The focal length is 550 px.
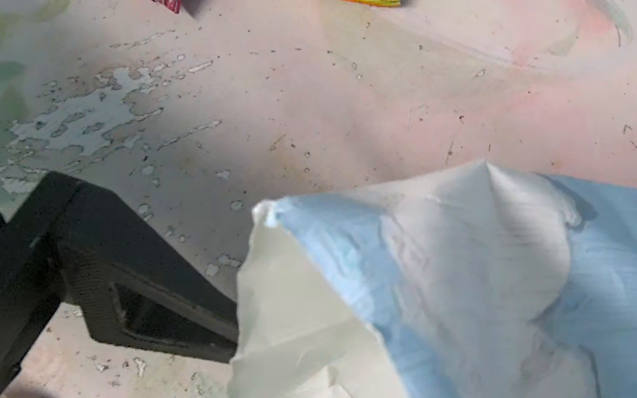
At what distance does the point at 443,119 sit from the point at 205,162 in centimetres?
15.7

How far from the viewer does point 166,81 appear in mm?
433

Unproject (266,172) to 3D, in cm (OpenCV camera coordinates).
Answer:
(-2.8, -1.5, 38.8)

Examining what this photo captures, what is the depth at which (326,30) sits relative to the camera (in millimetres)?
419

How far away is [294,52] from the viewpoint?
0.418 metres

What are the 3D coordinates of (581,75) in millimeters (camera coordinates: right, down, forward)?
(183, -83, 358)

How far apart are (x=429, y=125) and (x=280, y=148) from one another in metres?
0.099

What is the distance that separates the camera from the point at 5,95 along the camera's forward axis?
1.501 feet

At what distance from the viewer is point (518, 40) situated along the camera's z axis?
0.380 m

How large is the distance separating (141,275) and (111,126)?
281 mm

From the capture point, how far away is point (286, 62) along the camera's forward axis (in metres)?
0.417

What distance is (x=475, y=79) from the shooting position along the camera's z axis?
37.6cm

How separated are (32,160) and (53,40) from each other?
0.291 ft

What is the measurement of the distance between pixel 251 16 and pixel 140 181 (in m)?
0.133

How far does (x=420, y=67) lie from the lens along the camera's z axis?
0.390 m

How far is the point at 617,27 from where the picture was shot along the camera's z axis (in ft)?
1.197

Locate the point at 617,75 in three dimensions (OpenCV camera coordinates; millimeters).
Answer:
(209, -84, 351)
